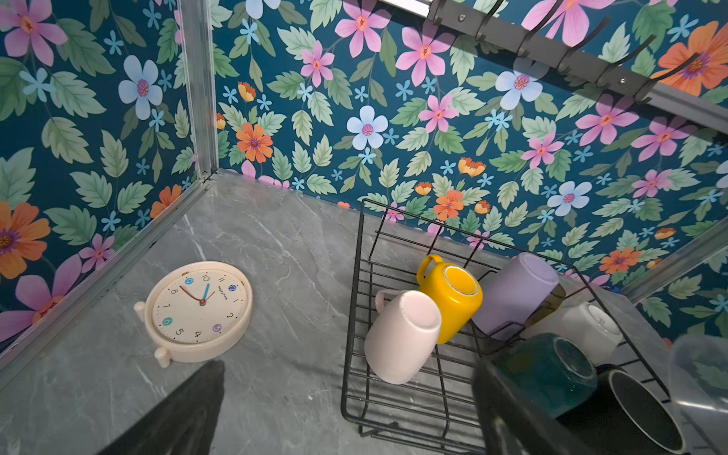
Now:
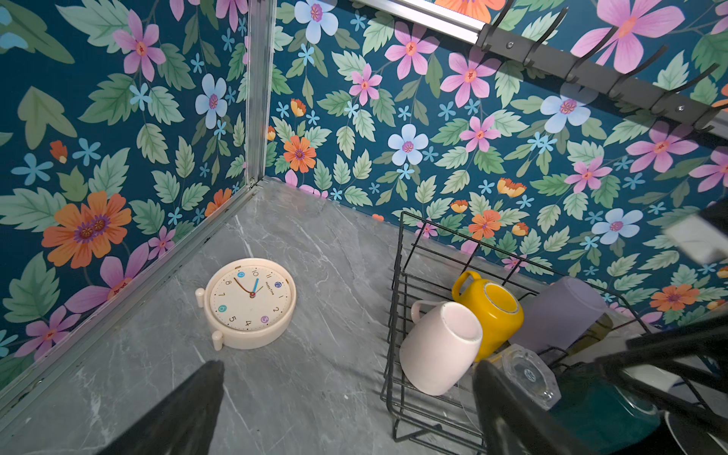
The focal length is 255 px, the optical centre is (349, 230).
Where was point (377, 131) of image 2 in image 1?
[335, 114]
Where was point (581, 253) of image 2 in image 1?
[538, 226]
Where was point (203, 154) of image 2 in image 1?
[139, 149]
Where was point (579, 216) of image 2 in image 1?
[536, 191]
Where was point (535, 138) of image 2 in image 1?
[491, 116]
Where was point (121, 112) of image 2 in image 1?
[12, 105]
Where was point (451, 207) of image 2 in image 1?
[415, 190]
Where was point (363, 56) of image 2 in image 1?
[312, 32]
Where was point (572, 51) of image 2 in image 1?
[523, 24]
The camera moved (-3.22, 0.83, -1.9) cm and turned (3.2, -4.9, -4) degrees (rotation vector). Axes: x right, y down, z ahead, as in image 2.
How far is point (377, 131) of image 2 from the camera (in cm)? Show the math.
In image 1: (335, 114)
Lens distortion: small, but non-square pixels can throw off triangulation
Depth ≈ 57.8 cm
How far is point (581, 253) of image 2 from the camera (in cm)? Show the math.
In image 1: (538, 226)
Lens distortion: small
Corrected for the turn = (538, 226) rotated by (-3.2, 4.9, 4) degrees = (574, 255)
Disparity in x = 574 - 581 = -7 px, too small to triangulate
Depth ≈ 62.5 cm
